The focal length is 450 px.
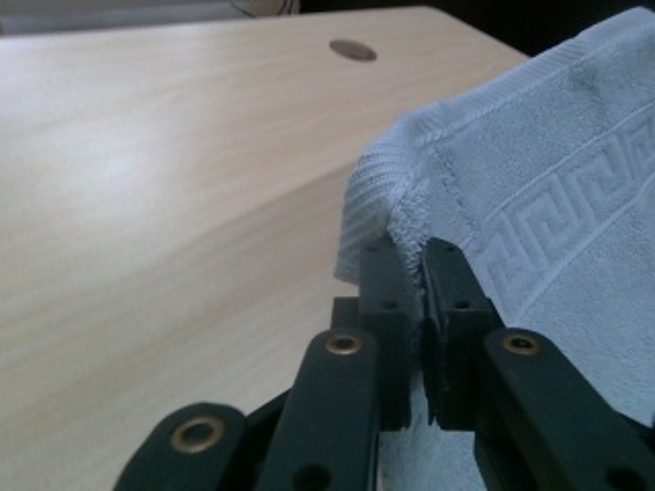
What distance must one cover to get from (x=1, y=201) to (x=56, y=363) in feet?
0.314

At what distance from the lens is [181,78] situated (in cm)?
33.5

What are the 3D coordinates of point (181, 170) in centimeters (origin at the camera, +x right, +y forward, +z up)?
(-8.3, 26.2, 4.3)

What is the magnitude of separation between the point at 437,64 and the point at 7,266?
418mm

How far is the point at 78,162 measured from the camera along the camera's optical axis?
25.0 cm

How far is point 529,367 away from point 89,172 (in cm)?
24.7

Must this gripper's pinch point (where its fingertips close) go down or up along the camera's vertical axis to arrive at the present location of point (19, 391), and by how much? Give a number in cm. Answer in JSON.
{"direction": "down", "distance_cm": 4.4}

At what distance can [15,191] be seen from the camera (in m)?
0.227

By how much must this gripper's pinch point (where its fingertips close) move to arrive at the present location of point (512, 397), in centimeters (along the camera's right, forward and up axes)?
(0.6, -5.4, -1.3)

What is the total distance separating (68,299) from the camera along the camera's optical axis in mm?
192

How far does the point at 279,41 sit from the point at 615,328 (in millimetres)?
363

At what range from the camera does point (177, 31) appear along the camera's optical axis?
0.387 m

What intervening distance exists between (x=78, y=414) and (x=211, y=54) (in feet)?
0.988

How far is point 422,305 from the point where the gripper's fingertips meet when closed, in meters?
0.018

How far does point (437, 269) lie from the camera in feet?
0.305

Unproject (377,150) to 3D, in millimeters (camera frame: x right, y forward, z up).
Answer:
(15, 130, 28)

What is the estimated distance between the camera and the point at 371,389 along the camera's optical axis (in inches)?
2.39

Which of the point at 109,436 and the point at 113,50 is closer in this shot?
the point at 109,436

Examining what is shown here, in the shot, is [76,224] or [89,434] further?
[76,224]

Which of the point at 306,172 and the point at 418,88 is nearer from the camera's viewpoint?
the point at 306,172

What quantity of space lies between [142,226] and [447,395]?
19.0cm

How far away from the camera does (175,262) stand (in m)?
0.215

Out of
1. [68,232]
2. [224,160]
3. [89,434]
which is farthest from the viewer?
[224,160]

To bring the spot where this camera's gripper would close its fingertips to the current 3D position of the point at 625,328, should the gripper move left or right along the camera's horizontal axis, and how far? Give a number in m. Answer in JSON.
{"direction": "right", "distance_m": 0.137}

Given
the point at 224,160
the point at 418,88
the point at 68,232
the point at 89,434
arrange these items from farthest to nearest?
the point at 418,88 → the point at 224,160 → the point at 68,232 → the point at 89,434

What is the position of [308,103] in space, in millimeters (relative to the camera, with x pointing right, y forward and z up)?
(-14, 347, 110)

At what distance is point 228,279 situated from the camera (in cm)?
21.4
